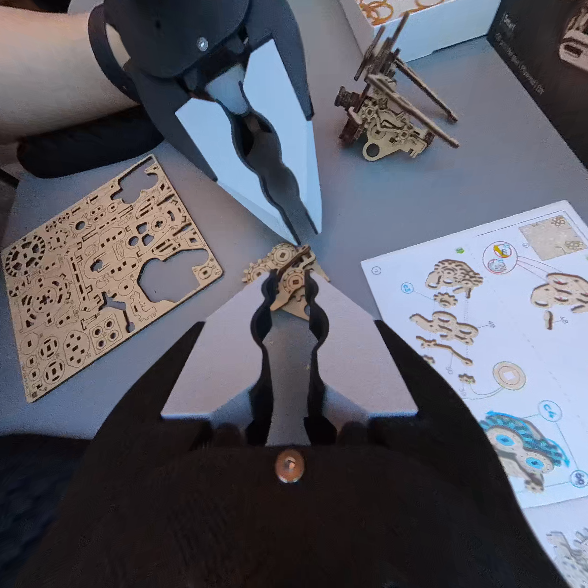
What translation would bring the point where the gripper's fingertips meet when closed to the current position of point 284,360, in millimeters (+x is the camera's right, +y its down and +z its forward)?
(-5, 59, 14)

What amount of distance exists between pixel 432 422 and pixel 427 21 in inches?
11.90

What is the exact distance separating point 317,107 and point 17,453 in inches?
13.96

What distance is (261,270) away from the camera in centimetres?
17.9

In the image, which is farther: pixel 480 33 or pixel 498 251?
pixel 480 33

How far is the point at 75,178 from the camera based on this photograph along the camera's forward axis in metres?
0.264

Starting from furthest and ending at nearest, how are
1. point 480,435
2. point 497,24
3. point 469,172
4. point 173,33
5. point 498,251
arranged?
point 497,24, point 469,172, point 498,251, point 173,33, point 480,435

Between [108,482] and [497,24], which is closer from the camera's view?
[108,482]

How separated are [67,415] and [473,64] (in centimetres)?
43.5

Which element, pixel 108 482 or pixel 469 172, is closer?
pixel 108 482

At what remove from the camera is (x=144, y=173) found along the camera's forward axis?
0.247 meters

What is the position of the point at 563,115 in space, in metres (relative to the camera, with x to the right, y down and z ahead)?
(0.190, -0.126, 0.174)

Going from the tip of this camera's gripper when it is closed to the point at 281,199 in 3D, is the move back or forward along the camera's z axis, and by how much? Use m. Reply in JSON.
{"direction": "forward", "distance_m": 0.055}

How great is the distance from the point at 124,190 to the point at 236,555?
29.8 centimetres

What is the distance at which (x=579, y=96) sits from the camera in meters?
0.162

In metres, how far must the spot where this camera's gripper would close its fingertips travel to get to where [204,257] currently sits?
0.091

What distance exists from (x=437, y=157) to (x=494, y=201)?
5.4 cm

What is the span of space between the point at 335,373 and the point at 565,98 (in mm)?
255

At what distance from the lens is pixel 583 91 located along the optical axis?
15.9cm

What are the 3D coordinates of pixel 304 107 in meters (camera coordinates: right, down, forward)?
(0.006, -0.103, 0.136)

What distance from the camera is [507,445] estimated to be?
0.421 feet

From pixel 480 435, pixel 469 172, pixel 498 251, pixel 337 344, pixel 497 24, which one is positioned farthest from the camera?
pixel 497 24

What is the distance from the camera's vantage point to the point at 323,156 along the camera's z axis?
21.3 centimetres

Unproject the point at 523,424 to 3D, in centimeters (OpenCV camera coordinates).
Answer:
(12.1, 6.8, 13.0)

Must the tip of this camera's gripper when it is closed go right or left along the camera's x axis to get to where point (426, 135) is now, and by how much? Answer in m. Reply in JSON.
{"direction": "right", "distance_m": 0.101}

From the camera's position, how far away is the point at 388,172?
0.197m

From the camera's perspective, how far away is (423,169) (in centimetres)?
19.2
